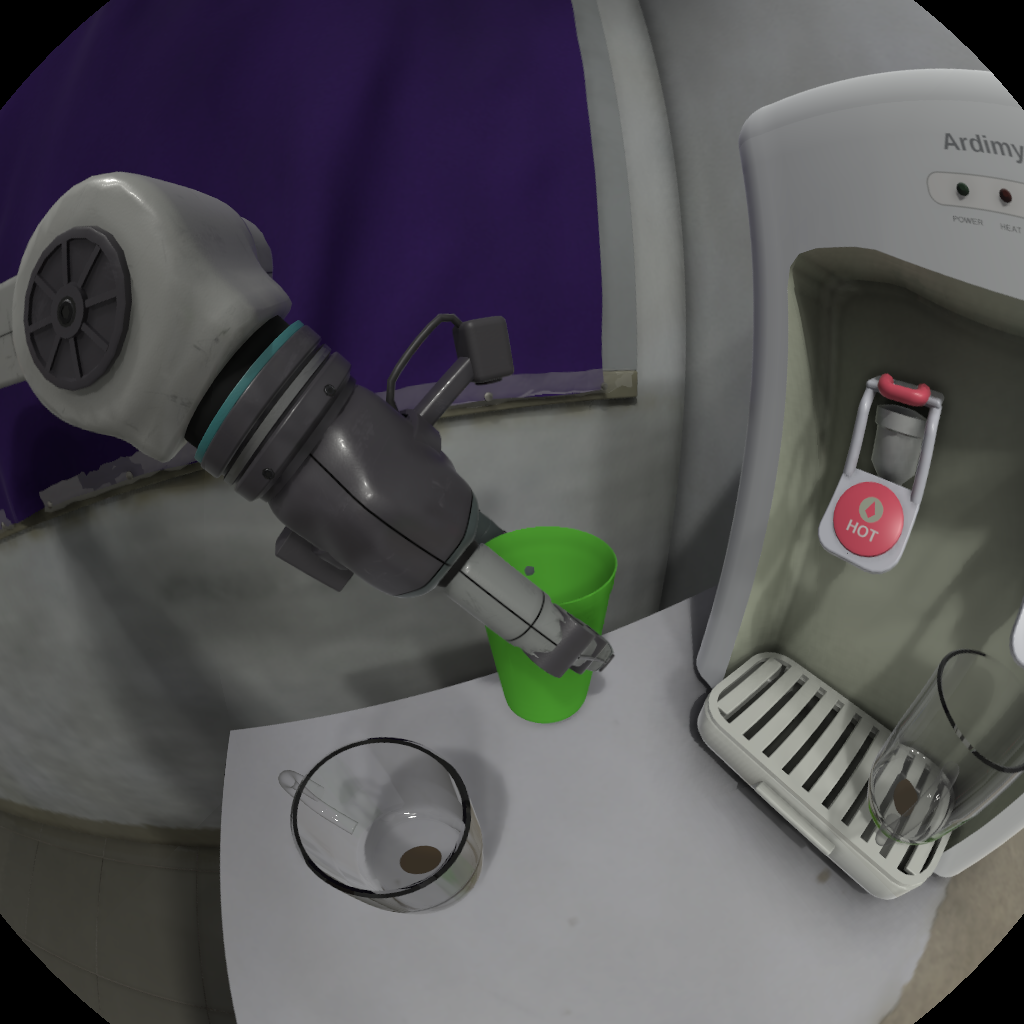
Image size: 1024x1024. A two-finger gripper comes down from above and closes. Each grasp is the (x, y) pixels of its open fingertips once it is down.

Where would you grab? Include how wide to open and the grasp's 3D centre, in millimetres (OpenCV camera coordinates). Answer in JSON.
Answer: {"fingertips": [[357, 907], [482, 811]], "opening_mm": 90, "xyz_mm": [-46, 178, 141]}

